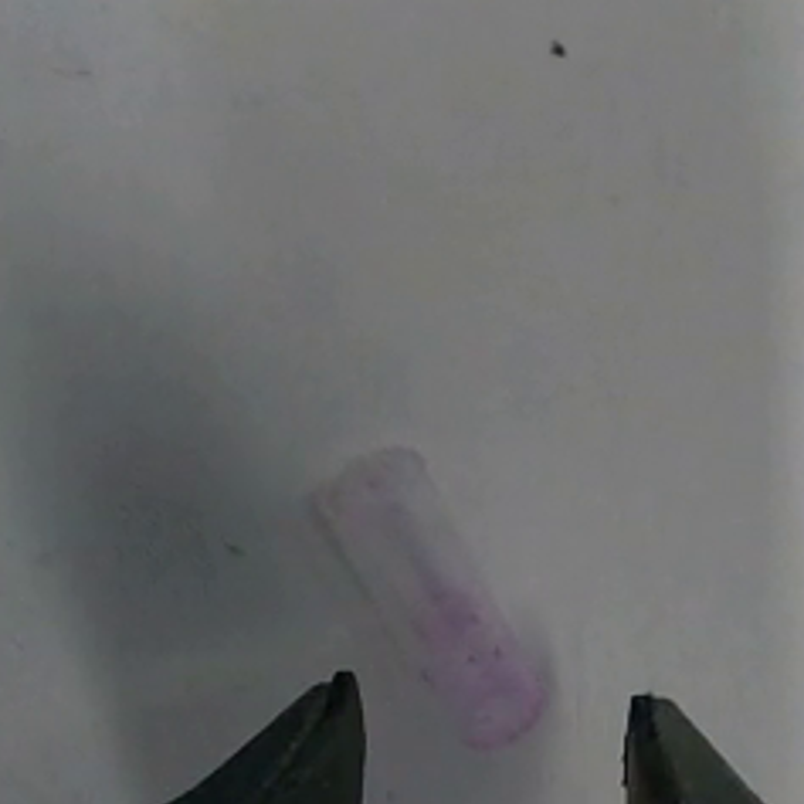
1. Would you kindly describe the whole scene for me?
A translucent, tube-shaped object with a pink-purple tint rests on a plain greyish-white surface marked by a few dark specks. Two dark gripper fingertips reach in from the bottom edge, and a soft shadow falls across the left side.
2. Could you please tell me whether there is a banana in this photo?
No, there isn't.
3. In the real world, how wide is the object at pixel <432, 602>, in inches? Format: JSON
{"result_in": 0.5}
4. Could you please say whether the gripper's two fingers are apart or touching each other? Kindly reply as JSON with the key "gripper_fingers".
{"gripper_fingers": "apart"}
